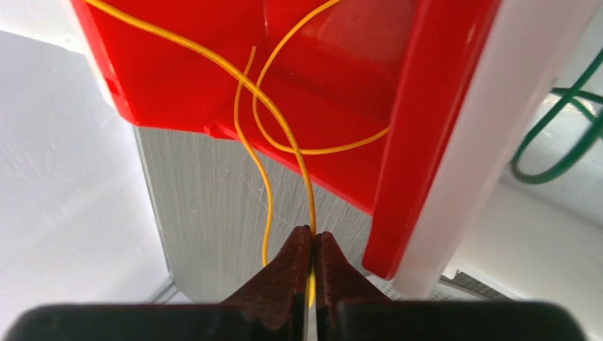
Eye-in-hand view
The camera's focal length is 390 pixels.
[request] Depth reading at the white tray near (503, 152) in cm? Tell me briefly.
[reply] Close to 6.4 centimetres.
[request] Compared with the red bin near (168, 91), is the point at (292, 209) farther from the camera?
[reply] yes
[request] What's the difference between how far the point at (137, 278) is and how far the point at (567, 245) is from the camera in cm? Tell me briefly.
[reply] It's 56.6 centimetres deeper.
[request] i need the depth for the point at (89, 221)
In cm, please. Tell me briefly.
[reply] Estimated at 47.6 centimetres.
[request] Which object has the greater depth, the point at (144, 197) or the point at (46, 209)? Tell me briefly.
[reply] My answer is the point at (144, 197).
[request] From the camera, how far is the point at (31, 89) in cm? Tell me briefly.
[reply] The camera is 31.3 centimetres from the point at (31, 89).
